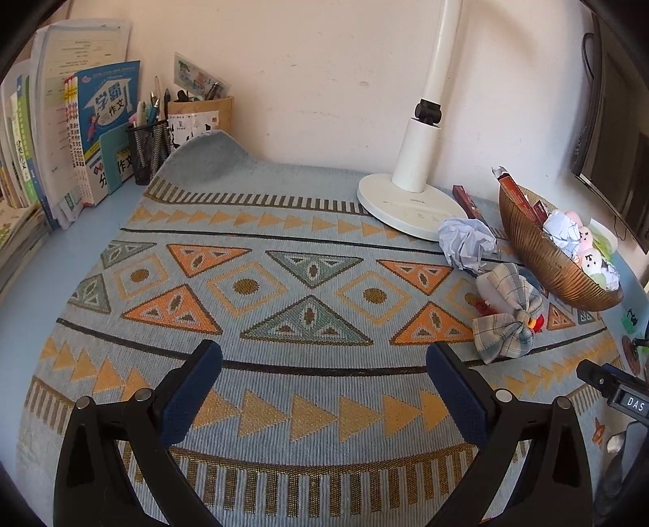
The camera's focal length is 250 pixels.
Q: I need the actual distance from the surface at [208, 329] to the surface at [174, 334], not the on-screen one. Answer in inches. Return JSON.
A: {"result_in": 1.0}
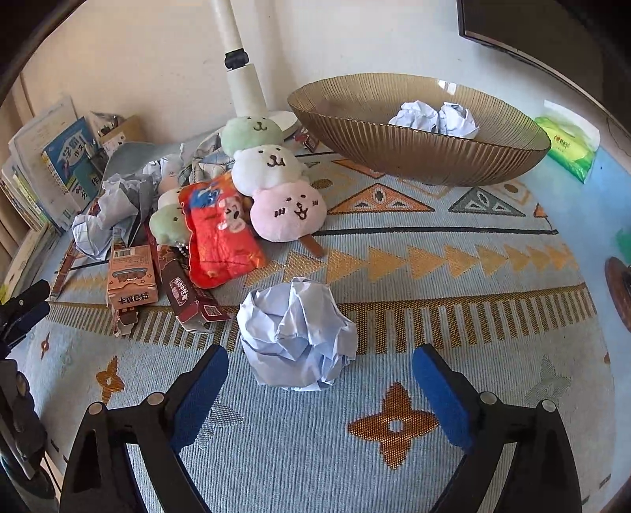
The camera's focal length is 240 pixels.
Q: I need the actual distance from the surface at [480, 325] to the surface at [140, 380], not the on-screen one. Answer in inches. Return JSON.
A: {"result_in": 8.6}
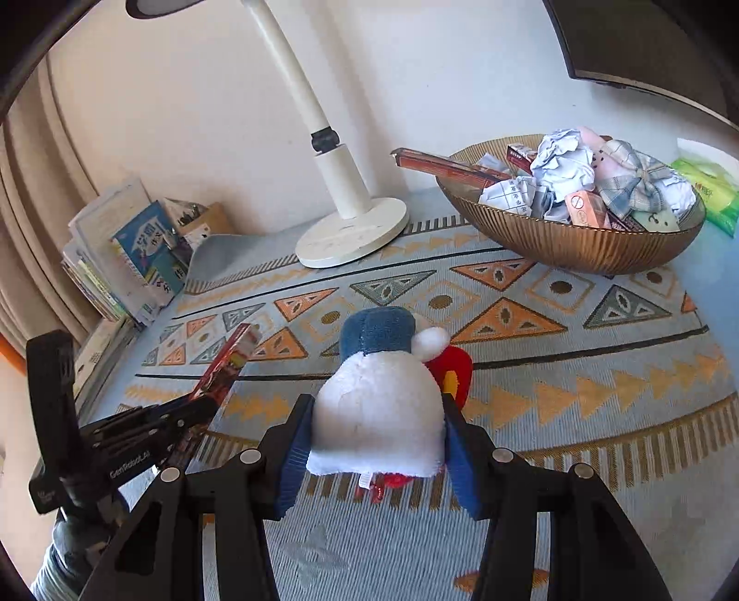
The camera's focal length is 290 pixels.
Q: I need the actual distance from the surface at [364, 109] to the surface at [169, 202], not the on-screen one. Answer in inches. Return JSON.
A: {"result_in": 18.4}
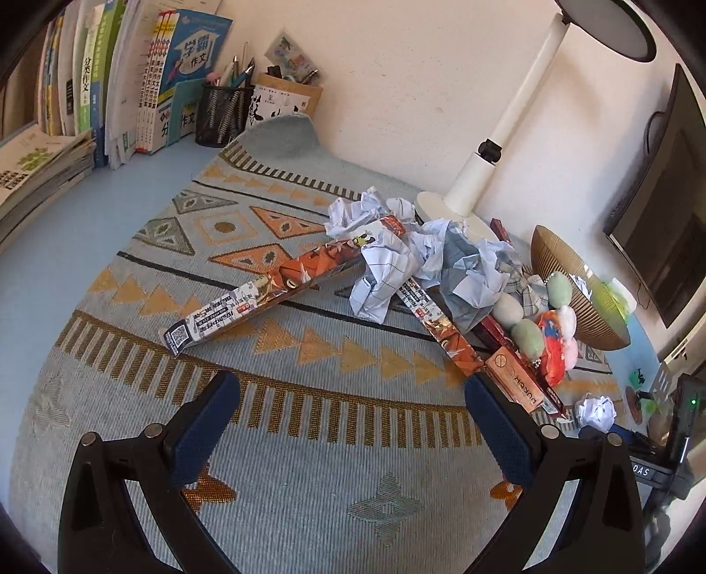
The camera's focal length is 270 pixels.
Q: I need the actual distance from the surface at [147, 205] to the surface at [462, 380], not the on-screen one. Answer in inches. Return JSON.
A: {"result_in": 12.5}
